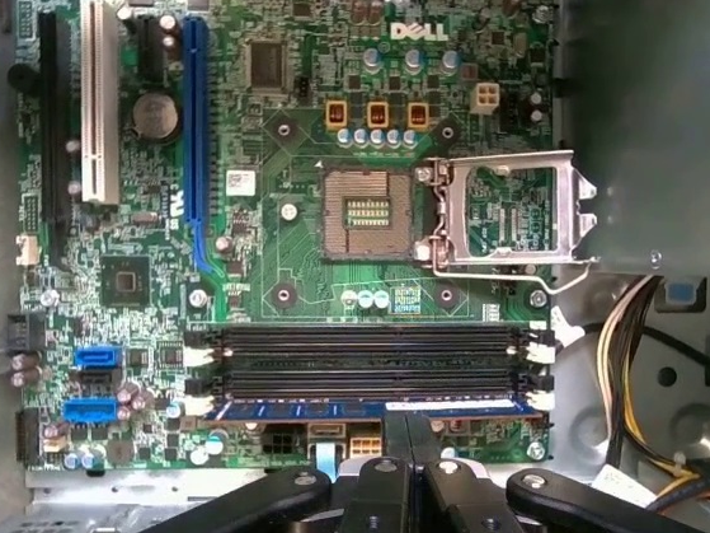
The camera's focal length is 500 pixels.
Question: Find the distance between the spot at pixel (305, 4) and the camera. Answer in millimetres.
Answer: roughly 228 mm

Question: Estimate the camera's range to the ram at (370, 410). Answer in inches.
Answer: roughly 8.3 in

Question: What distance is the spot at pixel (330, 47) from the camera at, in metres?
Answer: roughly 0.229 m

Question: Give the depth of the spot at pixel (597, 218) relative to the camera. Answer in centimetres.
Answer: roughly 20.4 cm

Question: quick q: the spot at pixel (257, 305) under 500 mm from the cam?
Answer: yes

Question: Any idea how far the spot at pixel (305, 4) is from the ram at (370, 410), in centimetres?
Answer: roughly 18.2 cm

